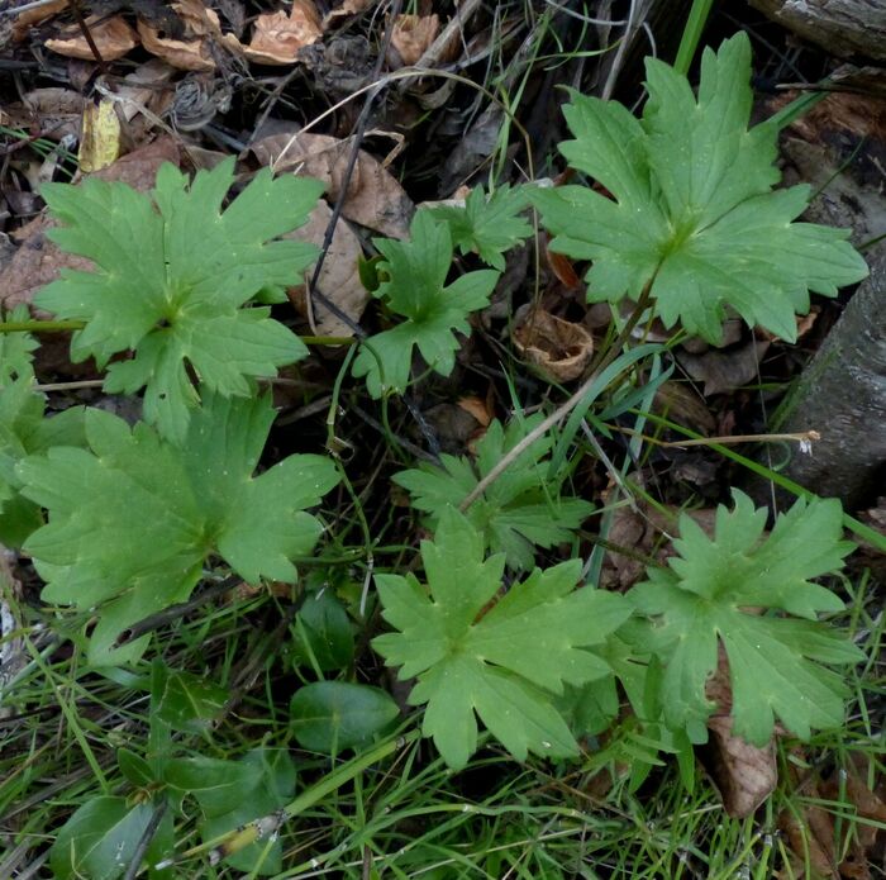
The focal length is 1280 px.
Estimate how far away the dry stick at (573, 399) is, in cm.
34.1
